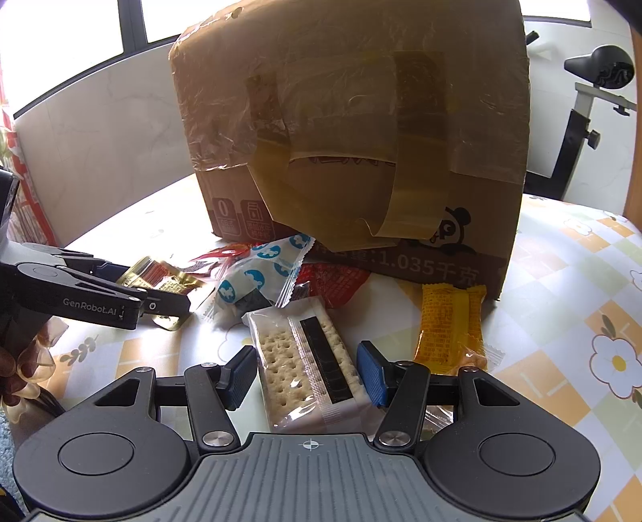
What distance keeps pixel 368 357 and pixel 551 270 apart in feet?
0.697

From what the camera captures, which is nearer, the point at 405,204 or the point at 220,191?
the point at 405,204

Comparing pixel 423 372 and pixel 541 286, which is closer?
pixel 423 372

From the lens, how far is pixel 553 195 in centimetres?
64.5

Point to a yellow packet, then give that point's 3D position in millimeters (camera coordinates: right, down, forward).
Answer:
(450,325), at (83, 26, 161)

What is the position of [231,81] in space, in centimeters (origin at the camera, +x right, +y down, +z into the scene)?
(-5.9, -15.4, 19.1)

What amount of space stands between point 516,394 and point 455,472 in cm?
3.8

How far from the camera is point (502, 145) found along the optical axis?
0.126 meters

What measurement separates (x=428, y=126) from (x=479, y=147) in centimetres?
3.1

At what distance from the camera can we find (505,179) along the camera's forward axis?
13.6 cm

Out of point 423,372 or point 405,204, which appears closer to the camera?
point 423,372

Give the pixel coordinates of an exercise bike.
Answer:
(590, 105)

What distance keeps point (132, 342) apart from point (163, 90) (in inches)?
44.62

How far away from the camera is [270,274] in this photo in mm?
199

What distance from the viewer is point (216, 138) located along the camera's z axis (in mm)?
236

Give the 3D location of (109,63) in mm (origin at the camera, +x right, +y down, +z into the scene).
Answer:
(-856, -941, 825)

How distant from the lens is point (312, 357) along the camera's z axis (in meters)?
0.133

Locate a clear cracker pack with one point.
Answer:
[307,361]

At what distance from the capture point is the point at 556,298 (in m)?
0.174

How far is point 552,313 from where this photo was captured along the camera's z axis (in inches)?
6.47
